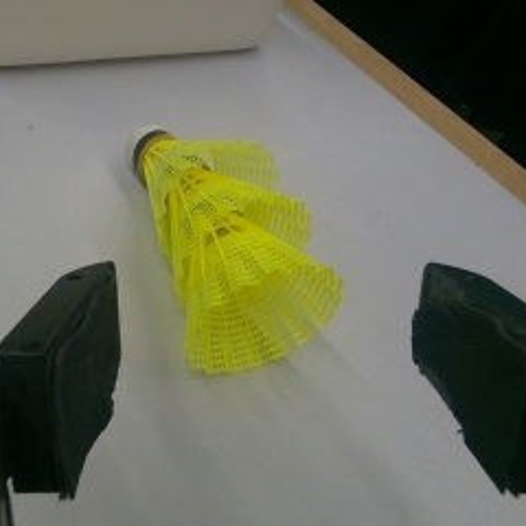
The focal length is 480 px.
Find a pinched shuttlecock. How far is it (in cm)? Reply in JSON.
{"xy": [209, 207], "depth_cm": 19.0}
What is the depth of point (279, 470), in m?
0.177
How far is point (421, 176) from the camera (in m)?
0.332
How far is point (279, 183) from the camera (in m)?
0.284
